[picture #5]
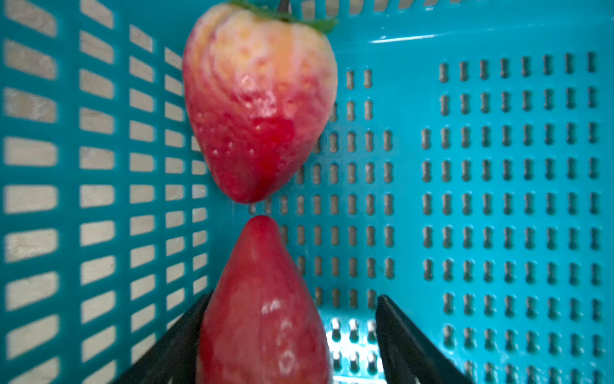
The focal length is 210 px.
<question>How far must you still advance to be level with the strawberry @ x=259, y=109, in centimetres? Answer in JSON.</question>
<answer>{"estimate_cm": 1.4}</answer>
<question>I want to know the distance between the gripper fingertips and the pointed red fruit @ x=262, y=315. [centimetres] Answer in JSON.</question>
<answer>{"estimate_cm": 3.0}</answer>
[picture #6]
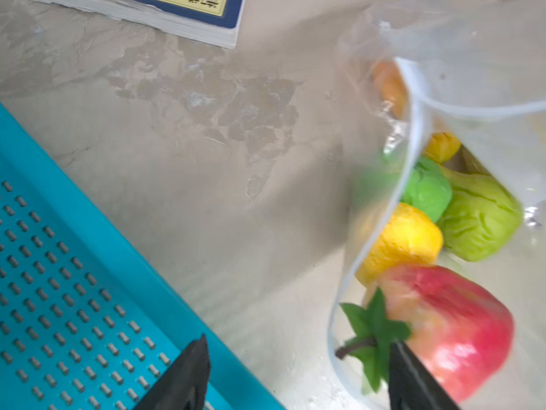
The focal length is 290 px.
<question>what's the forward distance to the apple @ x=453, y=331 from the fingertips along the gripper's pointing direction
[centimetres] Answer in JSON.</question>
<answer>{"estimate_cm": 2.0}</answer>
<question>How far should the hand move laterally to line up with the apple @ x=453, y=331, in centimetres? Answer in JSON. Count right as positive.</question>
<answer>{"right_cm": 6.4}</answer>
